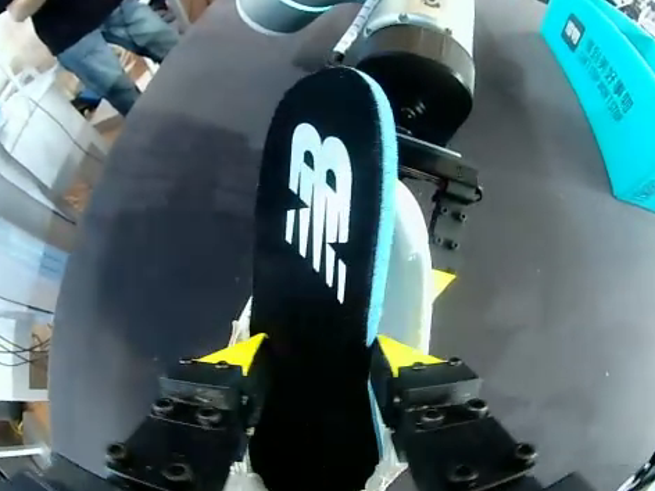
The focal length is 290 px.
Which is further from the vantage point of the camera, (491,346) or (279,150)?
(491,346)

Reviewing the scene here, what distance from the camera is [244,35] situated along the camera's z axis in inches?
13.45

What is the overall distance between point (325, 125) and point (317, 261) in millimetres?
53

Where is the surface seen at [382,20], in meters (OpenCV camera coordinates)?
(0.043, -0.170, 0.171)

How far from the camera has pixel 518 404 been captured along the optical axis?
17.4cm

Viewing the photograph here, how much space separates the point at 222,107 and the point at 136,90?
911 mm

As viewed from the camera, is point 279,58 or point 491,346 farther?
point 279,58

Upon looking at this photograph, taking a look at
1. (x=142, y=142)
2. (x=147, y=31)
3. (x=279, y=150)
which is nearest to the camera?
(x=279, y=150)

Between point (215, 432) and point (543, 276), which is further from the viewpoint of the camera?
point (543, 276)

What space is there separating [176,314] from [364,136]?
21.1cm

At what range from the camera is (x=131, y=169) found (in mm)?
276

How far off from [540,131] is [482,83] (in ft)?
0.30

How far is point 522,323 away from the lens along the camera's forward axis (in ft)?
0.64

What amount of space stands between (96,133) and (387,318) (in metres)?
1.25

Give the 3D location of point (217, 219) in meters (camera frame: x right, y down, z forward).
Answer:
(-0.097, -0.022, 0.245)

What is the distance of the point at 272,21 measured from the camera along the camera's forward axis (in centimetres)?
23.6

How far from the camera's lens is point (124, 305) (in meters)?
0.23

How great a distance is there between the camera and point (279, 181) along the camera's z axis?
12.1 centimetres

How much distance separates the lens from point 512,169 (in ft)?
0.78

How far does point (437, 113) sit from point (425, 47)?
4.0 cm

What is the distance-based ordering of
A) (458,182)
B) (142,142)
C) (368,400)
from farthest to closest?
(142,142)
(458,182)
(368,400)

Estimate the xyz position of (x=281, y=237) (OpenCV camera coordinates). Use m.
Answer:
(-0.020, -0.003, 0.126)

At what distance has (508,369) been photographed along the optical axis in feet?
0.61
